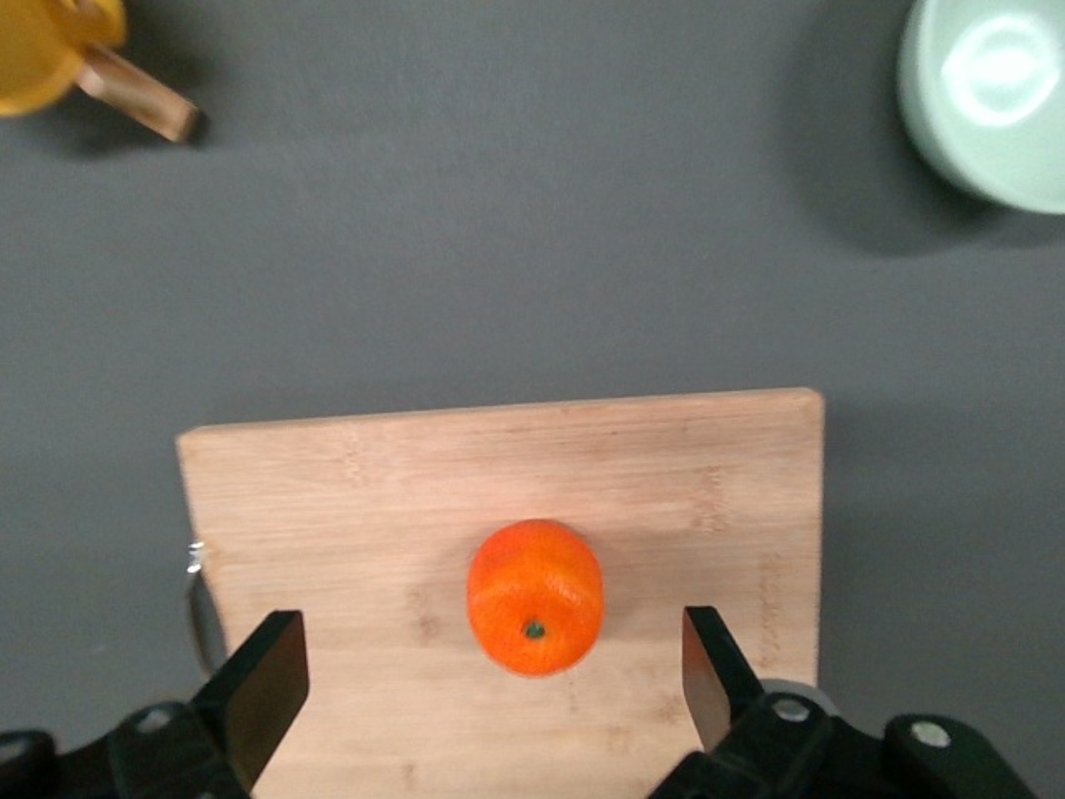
Taking the top-left corner as the origin, which would have the minimum y pixel coordinate, the orange @ (x=534, y=586) or the yellow cup?
A. the yellow cup
B. the orange
A
In the picture, if the orange @ (x=534, y=586) slid a little to the right, would the sideways gap between the orange @ (x=534, y=586) and the yellow cup widen?
A. yes
B. no
A
From the camera's view, which of right or left makes the statement 'the orange @ (x=534, y=586) lies to the ___ of the yellow cup' true?
A. right
B. left
A
